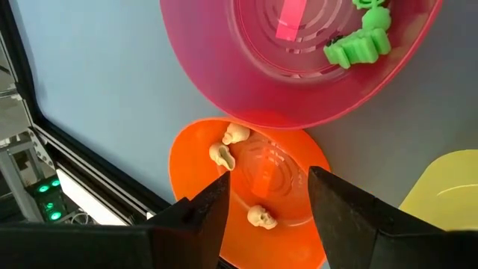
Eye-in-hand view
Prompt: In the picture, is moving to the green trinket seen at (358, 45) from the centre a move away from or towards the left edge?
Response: away from

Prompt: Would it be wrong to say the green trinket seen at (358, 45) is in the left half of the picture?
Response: yes

